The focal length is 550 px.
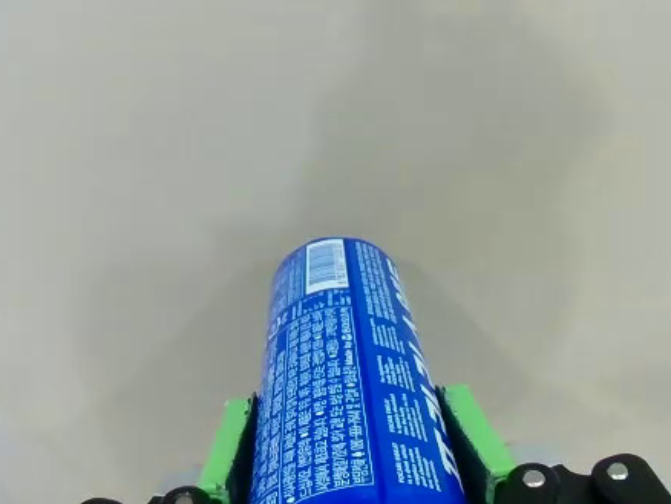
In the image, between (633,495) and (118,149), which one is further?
(118,149)

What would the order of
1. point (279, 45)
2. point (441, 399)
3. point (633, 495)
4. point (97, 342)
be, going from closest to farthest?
point (633, 495) → point (441, 399) → point (279, 45) → point (97, 342)

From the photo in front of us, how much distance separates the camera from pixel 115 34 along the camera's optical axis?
210 mm

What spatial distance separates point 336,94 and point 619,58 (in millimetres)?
124

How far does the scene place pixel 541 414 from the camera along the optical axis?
0.861 feet

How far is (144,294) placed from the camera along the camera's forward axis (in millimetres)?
247

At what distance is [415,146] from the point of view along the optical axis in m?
0.223

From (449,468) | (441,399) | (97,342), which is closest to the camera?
(449,468)

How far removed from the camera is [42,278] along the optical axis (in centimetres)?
24.6

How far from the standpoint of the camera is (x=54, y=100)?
0.720ft

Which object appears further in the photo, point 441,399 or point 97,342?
point 97,342

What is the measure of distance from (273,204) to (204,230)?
0.033m

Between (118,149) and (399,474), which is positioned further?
(118,149)

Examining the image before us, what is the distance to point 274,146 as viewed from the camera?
8.83 inches

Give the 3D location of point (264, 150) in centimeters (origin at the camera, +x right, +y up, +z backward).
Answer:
(-2.9, 4.2, -22.5)

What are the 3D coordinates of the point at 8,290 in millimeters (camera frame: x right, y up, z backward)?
(-167, -19, -249)

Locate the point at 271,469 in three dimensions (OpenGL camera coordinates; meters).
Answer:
(-0.015, -0.050, -0.119)

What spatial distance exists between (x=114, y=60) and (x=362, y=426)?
0.599 ft

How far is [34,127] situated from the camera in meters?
0.223

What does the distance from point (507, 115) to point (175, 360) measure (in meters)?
0.189

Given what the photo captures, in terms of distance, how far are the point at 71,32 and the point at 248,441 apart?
186mm

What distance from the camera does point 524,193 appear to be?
227mm

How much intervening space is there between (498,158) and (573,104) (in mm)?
41
